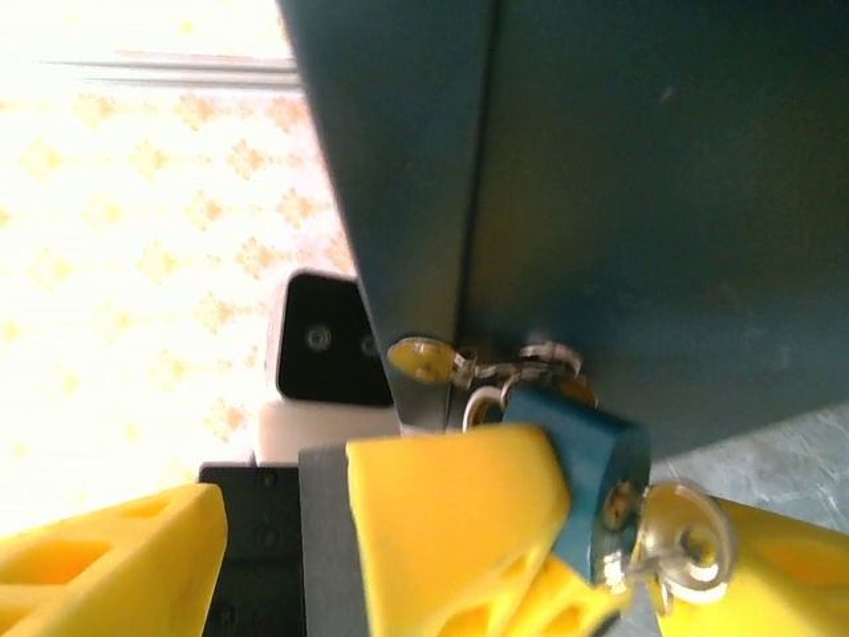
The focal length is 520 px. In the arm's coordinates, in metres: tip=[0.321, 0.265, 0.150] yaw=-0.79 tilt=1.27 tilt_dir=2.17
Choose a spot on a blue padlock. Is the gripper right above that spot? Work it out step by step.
Blue padlock: at (590, 465)
Going straight down, the gripper lands at: (431, 509)
Offset right in the picture: about 0.021 m
Offset up in the picture: about 0.018 m
Picture right, in the arm's axes = (cos(yaw), sin(yaw)) = (cos(-0.79), sin(-0.79)) = (0.704, -0.710)
Picture up, in the arm's axes = (-sin(yaw), cos(yaw)) = (0.710, 0.704)
Move = offset right * picture right + offset up * picture up = 0.021 * (0.704, -0.710) + 0.018 * (0.710, 0.704) = (0.028, -0.002) m
Goal = tip + move = (0.321, 0.265) + (0.028, -0.002) = (0.349, 0.263) m
Length of the move = sqrt(0.028^2 + (-0.002)^2) = 0.028 m
Lined up (within 0.02 m)? 0.028 >= 0.02, so no
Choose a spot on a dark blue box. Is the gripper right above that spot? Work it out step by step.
Dark blue box: at (637, 199)
Going straight down, the gripper lands at: (431, 509)
Offset right in the picture: about 0.030 m
Offset up in the picture: about 0.056 m
Picture right, in the arm's axes = (cos(yaw), sin(yaw)) = (cos(-0.79), sin(-0.79)) = (0.704, -0.710)
Picture up, in the arm's axes = (-sin(yaw), cos(yaw)) = (0.710, 0.704)
Move = offset right * picture right + offset up * picture up = 0.030 * (0.704, -0.710) + 0.056 * (0.710, 0.704) = (0.061, 0.018) m
Goal = tip + move = (0.321, 0.265) + (0.061, 0.018) = (0.382, 0.283) m
Length of the move = sqrt(0.061^2 + 0.018^2) = 0.064 m
Lined up (within 0.02 m)? 0.064 >= 0.02, so no
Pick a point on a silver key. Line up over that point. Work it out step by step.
Silver key: at (679, 528)
Going straight down, the gripper lands at: (431, 509)
Offset right in the picture: about 0.023 m
Offset up in the picture: about 0.006 m (measured parallel to the ground, though from here the point appears below the landing spot)
Picture right, in the arm's axes = (cos(yaw), sin(yaw)) = (cos(-0.79), sin(-0.79)) = (0.704, -0.710)
Picture up, in the arm's axes = (-sin(yaw), cos(yaw)) = (0.710, 0.704)
Move = offset right * picture right + offset up * picture up = 0.023 * (0.704, -0.710) + 0.006 * (0.710, 0.704) = (0.020, -0.012) m
Goal = tip + move = (0.321, 0.265) + (0.020, -0.012) = (0.341, 0.253) m
Length of the move = sqrt(0.020^2 + (-0.012)^2) = 0.023 m
Lined up to begin with (within 0.02 m)? 0.023 >= 0.02, so no
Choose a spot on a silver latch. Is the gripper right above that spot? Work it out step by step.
Silver latch: at (425, 358)
Going straight down, the gripper lands at: (431, 509)
Offset right in the picture: about -0.019 m
Offset up in the picture: about 0.022 m
Picture right, in the arm's axes = (cos(yaw), sin(yaw)) = (cos(-0.79), sin(-0.79)) = (0.704, -0.710)
Picture up, in the arm's axes = (-sin(yaw), cos(yaw)) = (0.710, 0.704)
Move = offset right * picture right + offset up * picture up = -0.019 * (0.704, -0.710) + 0.022 * (0.710, 0.704) = (0.002, 0.029) m
Goal = tip + move = (0.321, 0.265) + (0.002, 0.029) = (0.323, 0.294) m
Length of the move = sqrt(0.002^2 + 0.029^2) = 0.029 m
Lined up (within 0.02 m)? 0.029 >= 0.02, so no
